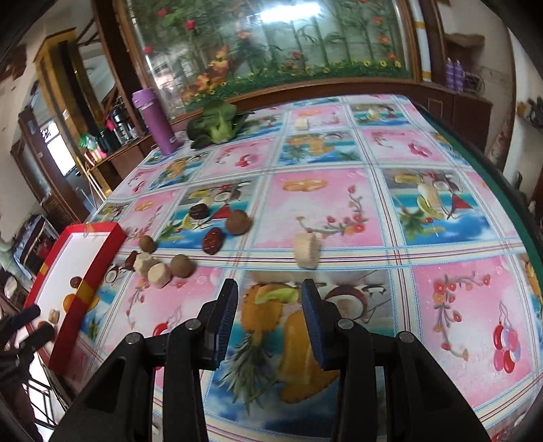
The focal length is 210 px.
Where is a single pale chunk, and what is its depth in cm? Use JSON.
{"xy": [307, 251], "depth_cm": 15.4}
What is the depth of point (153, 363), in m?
0.06
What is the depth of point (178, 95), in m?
1.19
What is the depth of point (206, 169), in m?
0.36
